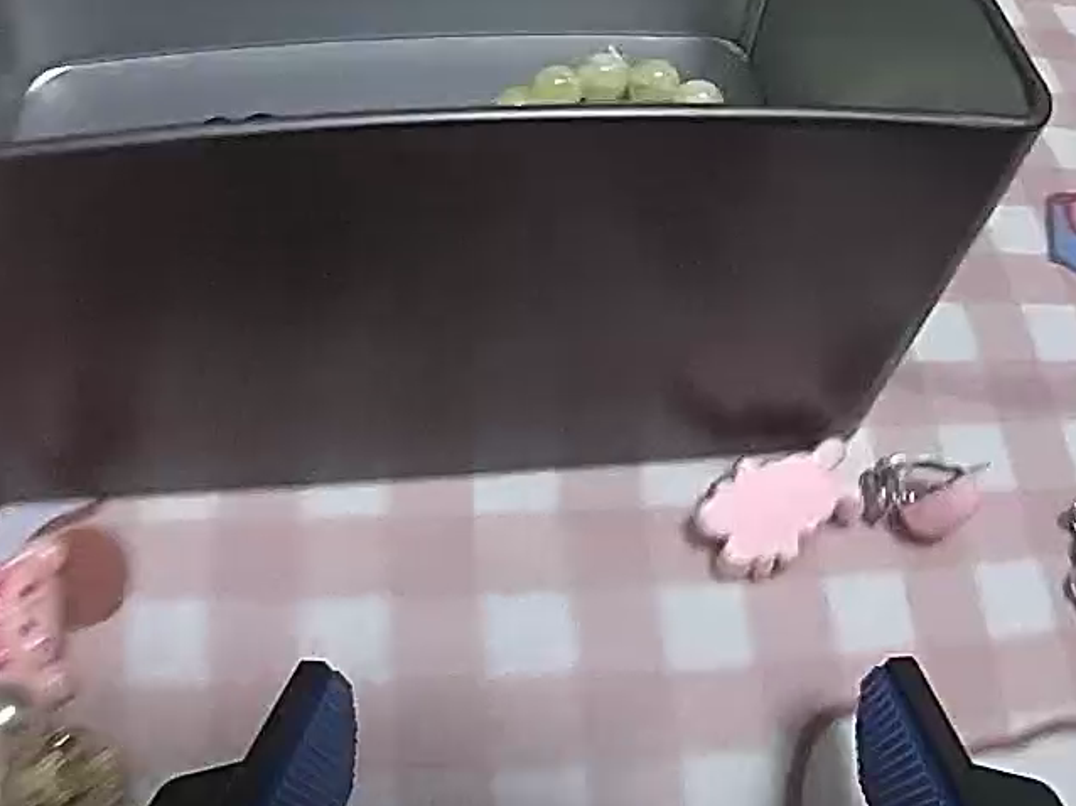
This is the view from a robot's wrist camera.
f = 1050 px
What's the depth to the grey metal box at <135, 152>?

Looks like 8.9 centimeters.

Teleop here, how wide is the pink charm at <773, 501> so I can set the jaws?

1.6 centimeters wide.

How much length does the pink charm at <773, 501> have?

It comes to about 2.4 centimeters.

